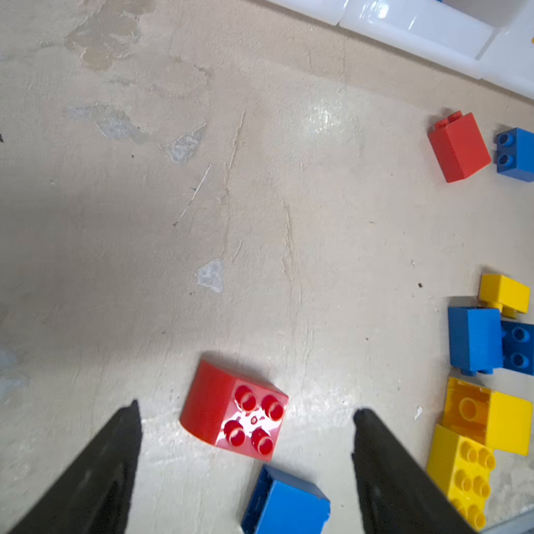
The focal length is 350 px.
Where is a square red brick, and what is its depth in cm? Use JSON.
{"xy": [215, 398], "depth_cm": 17.8}
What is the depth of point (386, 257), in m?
0.240
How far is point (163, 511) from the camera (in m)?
0.179
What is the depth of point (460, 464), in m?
0.219
